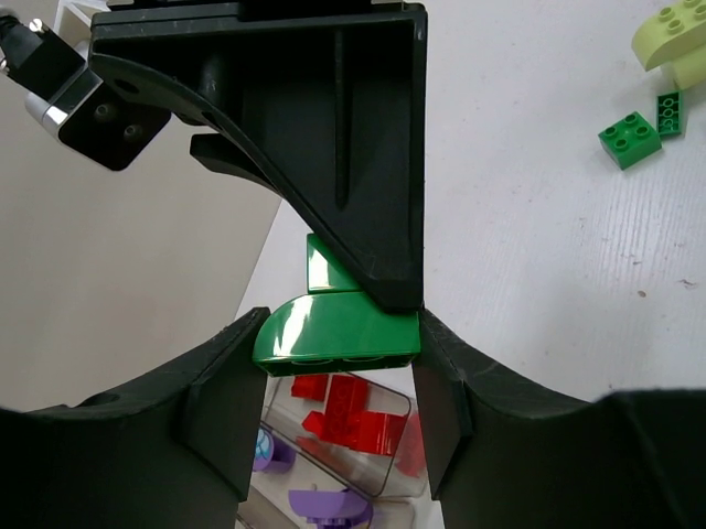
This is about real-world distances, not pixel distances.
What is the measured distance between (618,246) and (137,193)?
0.50 metres

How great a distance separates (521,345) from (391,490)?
0.15 metres

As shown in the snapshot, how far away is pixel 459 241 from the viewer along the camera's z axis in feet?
1.39

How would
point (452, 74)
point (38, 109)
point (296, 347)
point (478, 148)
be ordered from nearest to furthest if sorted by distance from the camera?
point (296, 347)
point (38, 109)
point (478, 148)
point (452, 74)

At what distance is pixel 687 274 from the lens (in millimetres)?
293

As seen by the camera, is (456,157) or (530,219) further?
(456,157)

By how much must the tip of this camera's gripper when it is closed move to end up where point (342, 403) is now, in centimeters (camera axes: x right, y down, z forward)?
(-0.7, 11.0, 26.0)

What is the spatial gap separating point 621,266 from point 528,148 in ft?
0.49

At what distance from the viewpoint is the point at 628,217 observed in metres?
0.33

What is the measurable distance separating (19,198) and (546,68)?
0.55m

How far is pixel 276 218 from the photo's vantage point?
65.1 cm

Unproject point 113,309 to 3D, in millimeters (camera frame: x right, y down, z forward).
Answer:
(-284, 45, 500)

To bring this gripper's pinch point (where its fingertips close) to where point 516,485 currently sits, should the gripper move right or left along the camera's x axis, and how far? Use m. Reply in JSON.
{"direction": "right", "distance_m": 0.028}

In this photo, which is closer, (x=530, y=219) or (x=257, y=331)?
(x=257, y=331)

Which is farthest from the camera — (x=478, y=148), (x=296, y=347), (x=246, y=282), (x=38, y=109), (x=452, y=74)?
(x=246, y=282)

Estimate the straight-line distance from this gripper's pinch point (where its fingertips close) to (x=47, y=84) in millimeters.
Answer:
141

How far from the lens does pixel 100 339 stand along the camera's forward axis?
1.617 feet

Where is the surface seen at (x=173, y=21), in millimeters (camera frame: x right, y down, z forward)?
(-52, -71, 122)

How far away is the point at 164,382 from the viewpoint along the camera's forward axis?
83 millimetres

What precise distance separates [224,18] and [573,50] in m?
0.42

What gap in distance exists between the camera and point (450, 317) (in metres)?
0.40

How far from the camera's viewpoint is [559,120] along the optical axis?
0.41 metres

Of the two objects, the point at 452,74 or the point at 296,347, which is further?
the point at 452,74

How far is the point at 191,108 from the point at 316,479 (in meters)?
0.39

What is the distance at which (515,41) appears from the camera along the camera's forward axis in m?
0.48

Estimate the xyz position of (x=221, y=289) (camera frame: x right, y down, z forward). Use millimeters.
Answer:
(-188, 26, 599)

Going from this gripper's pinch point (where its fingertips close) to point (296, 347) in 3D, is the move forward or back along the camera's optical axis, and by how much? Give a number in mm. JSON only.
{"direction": "back", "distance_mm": 31}
